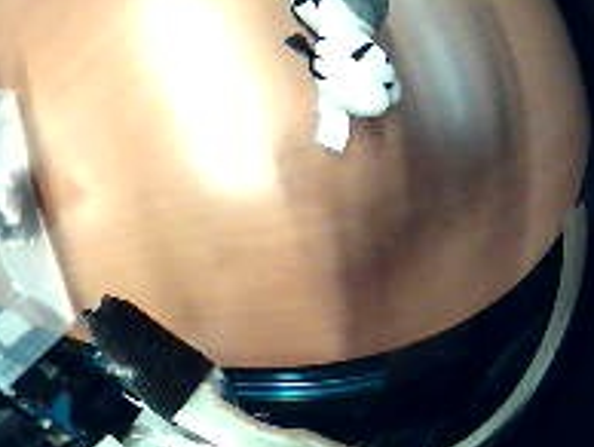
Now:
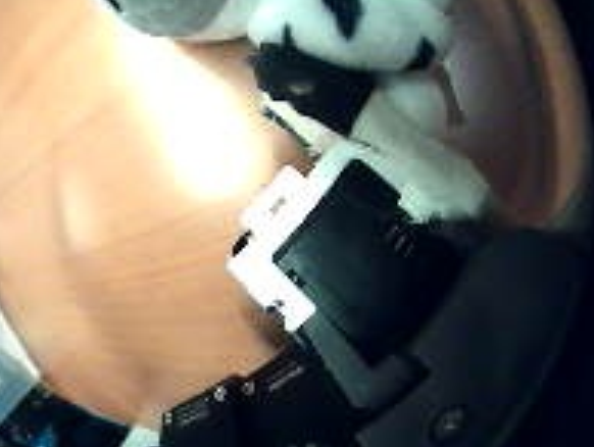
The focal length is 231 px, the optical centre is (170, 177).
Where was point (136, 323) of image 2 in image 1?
[223, 196]
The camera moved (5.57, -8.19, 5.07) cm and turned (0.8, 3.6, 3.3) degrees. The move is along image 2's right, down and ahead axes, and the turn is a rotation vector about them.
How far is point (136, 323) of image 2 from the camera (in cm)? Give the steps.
In image 1: (223, 196)
Lens distortion: too large to triangulate
Depth ≈ 13.9 cm
